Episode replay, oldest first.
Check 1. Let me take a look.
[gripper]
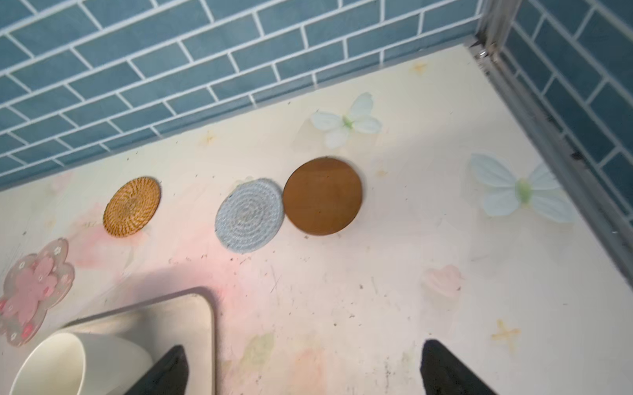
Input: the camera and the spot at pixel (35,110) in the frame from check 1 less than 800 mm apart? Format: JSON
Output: {"result": true}
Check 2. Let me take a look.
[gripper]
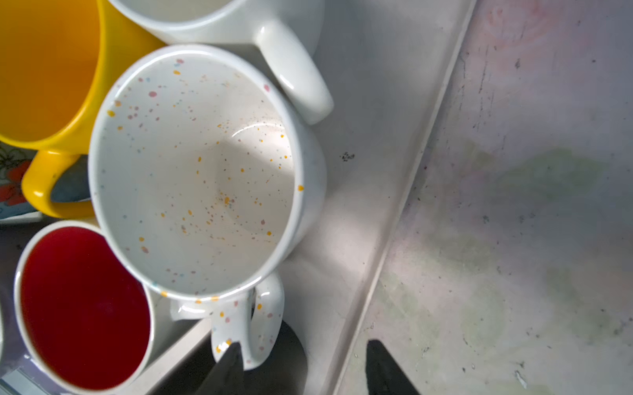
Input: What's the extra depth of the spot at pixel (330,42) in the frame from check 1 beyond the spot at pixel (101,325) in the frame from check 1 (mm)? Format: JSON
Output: {"result_mm": 103}
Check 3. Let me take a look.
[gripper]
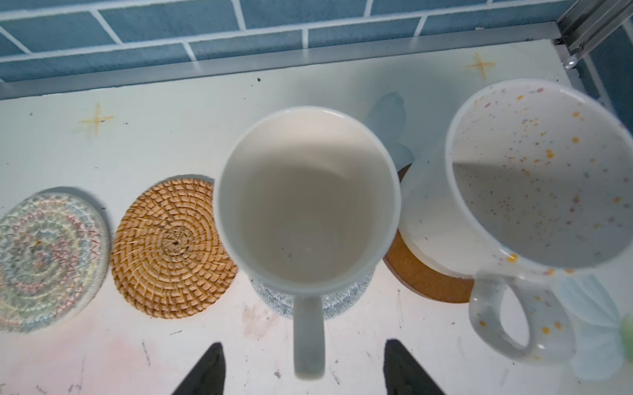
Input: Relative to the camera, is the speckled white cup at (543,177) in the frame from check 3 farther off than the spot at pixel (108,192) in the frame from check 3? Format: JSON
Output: {"result": false}
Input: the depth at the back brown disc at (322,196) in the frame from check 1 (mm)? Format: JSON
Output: {"result_mm": 366}
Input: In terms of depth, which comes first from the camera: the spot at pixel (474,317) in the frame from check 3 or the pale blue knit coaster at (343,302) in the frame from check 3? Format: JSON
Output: {"result": "spot at pixel (474,317) in the frame from check 3"}
